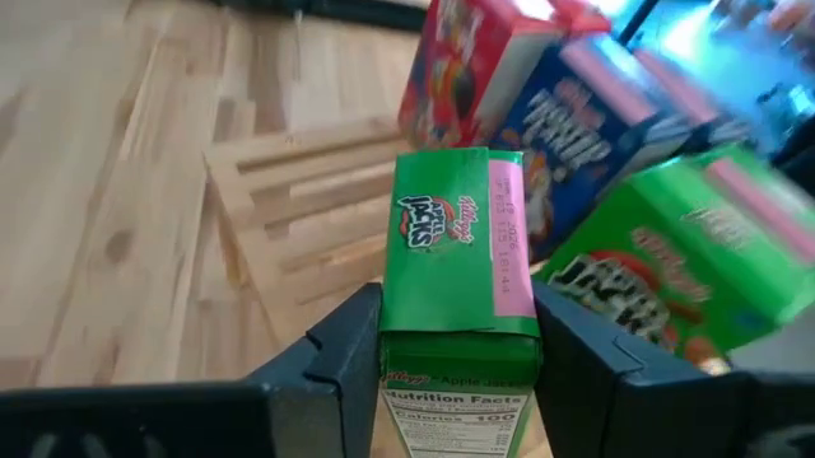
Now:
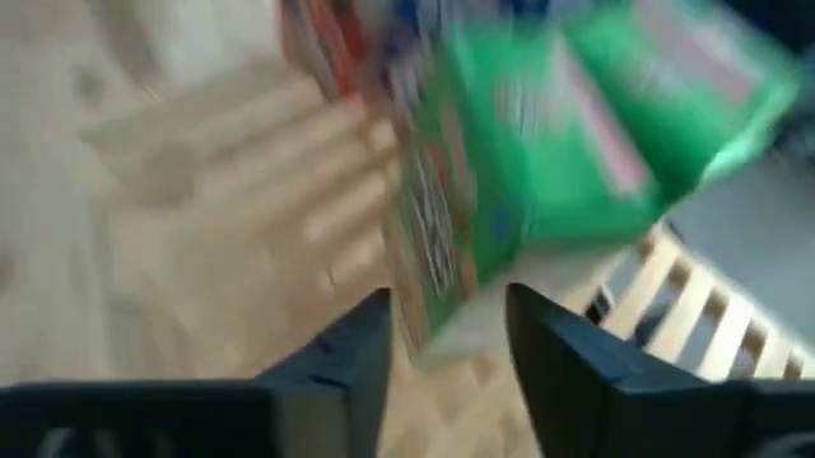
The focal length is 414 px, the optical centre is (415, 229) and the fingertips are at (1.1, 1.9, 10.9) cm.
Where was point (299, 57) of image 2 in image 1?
[412, 134]
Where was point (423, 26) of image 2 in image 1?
[526, 136]
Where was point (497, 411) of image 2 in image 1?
out of view
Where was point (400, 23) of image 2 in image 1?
[509, 128]
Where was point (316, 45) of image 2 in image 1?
[431, 130]
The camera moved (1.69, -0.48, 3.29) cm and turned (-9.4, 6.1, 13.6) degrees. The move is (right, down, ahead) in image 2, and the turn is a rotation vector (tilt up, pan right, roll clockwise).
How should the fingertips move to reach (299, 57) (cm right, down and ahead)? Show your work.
In image 1: (412, 134)
Lens distortion: small
Without the rotation = (412, 134) rotated by (9.4, -6.1, -13.6) degrees = (335, 67)
Disparity in x = 335 - 299 = 36 px
Pixels from centre = 335 - 415 = -80 px
Depth = (focal length * move right - pixels from centre * move ahead) / disparity = (414 * 1.69 - (-80) * 3.29) / 36 = (699.66 - (-263.2)) / 36 = 962.86 / 36 = 26.7 cm
Right of the camera = (x - centre x) * depth / focal length = (299 - 415) * 26.7 / 414 = -7.5 cm
Down from the camera = (y - centre y) * depth / focal length = (57 - 229) * 26.7 / 414 = -11.1 cm
From the fingertips = (right, down, depth) - fingertips = (-7.5, -11.1, 26.7) - (1.1, 1.9, 10.9) = (-8.6, -13.0, 15.8) cm
If I closed now, would that point be between the fingertips? no
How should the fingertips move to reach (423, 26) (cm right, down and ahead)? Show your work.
In image 1: (526, 136)
Lens distortion: small
Without the rotation = (526, 136) rotated by (9.4, -6.1, -13.6) degrees = (451, 45)
Disparity in x = 451 - 423 = 28 px
Pixels from centre = 451 - 415 = 36 px
Depth = (focal length * move right - pixels from centre * move ahead) / disparity = (414 * 1.69 - 36 * 3.29) / 28 = (699.66 - 118.44) / 28 = 581.22 / 28 = 20.8 cm
Right of the camera = (x - centre x) * depth / focal length = (423 - 415) * 20.8 / 414 = 0.4 cm
Down from the camera = (y - centre y) * depth / focal length = (26 - 229) * 20.8 / 414 = -10.2 cm
From the fingertips = (right, down, depth) - fingertips = (0.4, -10.2, 20.8) - (1.1, 1.9, 10.9) = (-0.7, -12.1, 9.9) cm
If I closed now, would that point be between the fingertips? no
